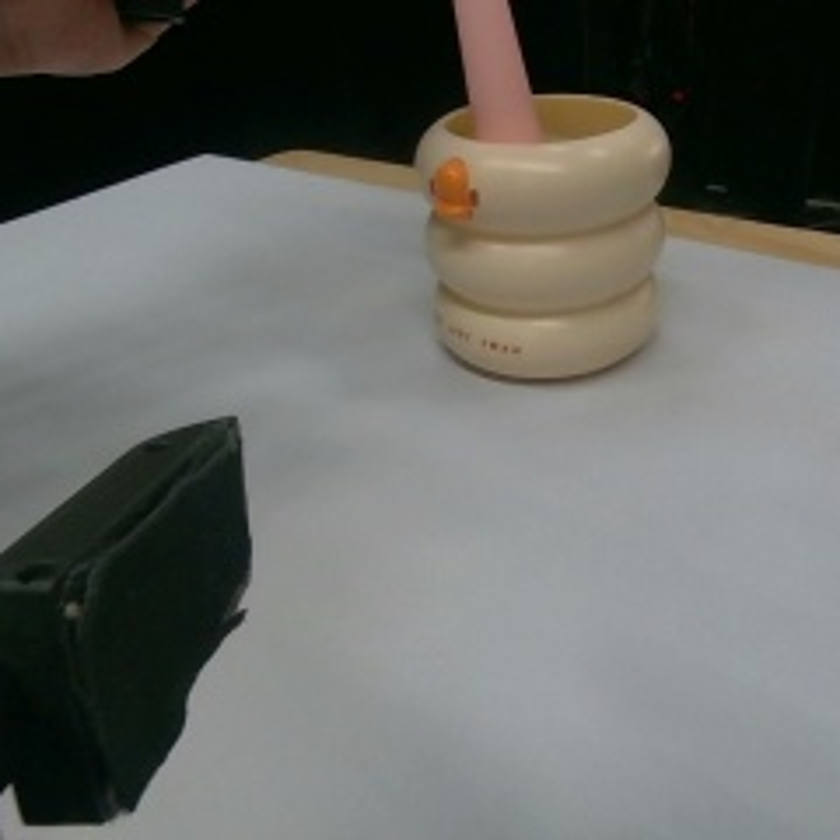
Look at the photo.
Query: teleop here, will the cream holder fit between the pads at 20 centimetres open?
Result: yes
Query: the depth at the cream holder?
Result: 29.1 centimetres
